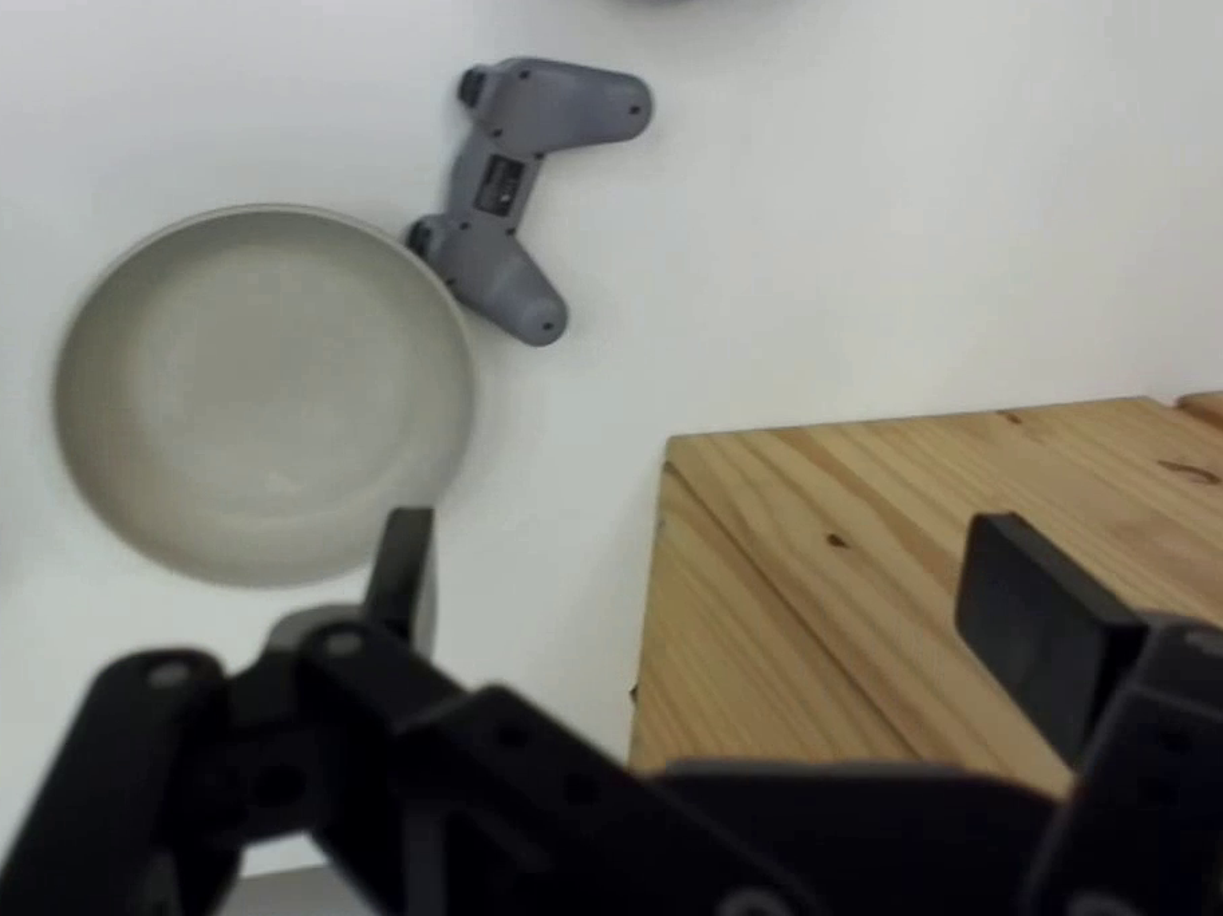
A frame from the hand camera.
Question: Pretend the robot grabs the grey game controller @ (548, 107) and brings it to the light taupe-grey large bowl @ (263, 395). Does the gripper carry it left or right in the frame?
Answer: left

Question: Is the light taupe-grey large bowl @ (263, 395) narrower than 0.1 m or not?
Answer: no

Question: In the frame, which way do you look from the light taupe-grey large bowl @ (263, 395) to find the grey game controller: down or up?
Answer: up

